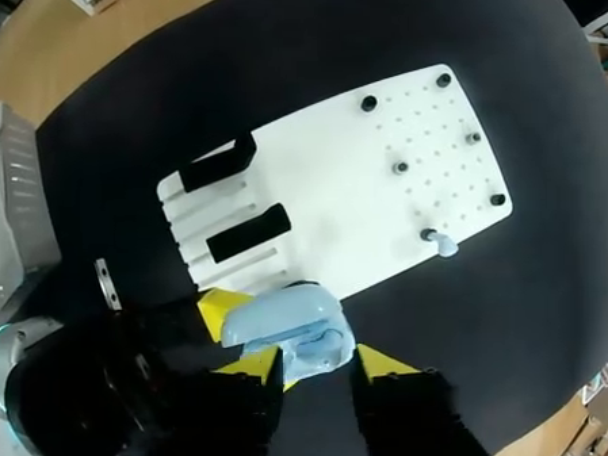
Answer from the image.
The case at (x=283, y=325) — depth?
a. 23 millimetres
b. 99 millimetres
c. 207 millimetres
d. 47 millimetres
b
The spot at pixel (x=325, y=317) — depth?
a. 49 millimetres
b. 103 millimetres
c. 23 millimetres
b
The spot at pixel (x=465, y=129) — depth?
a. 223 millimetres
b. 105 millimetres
a
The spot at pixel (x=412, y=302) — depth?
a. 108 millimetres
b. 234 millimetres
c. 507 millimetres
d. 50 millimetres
b
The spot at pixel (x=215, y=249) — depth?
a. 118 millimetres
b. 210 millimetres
b
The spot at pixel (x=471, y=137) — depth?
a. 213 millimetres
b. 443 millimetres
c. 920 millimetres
a
